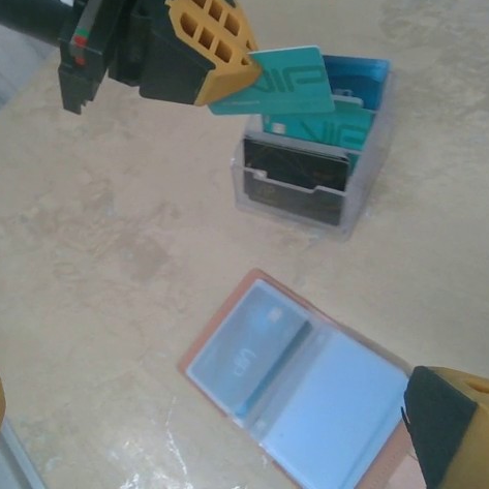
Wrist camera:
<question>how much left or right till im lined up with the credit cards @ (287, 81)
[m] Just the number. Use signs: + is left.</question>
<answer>-0.047</answer>
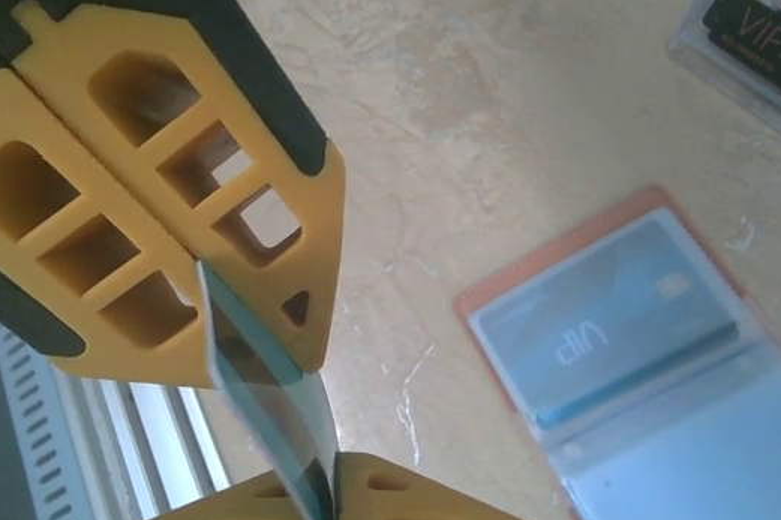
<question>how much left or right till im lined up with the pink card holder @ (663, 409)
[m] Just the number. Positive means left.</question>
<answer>-0.130</answer>
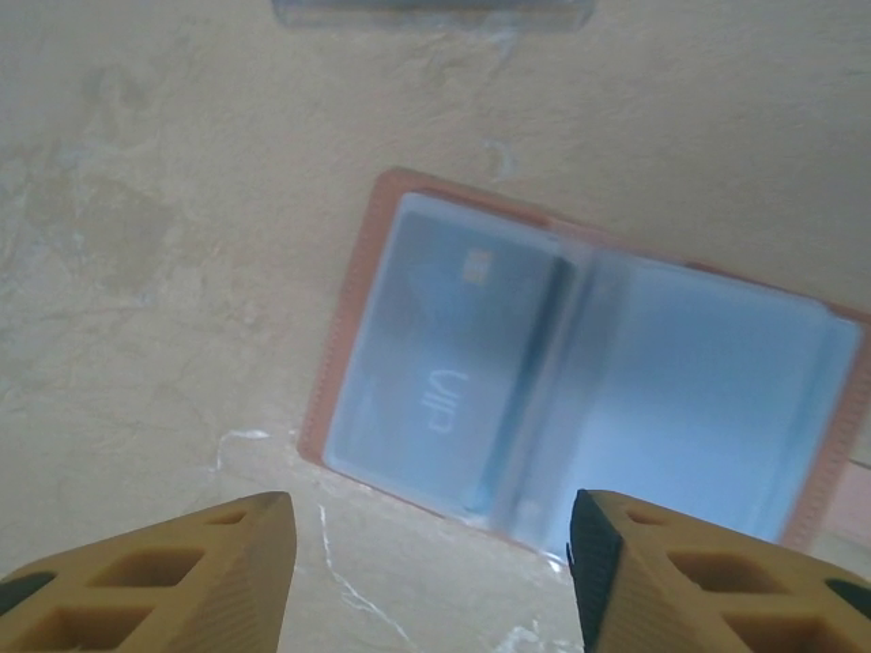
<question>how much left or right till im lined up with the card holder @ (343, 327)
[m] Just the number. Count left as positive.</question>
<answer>0.033</answer>
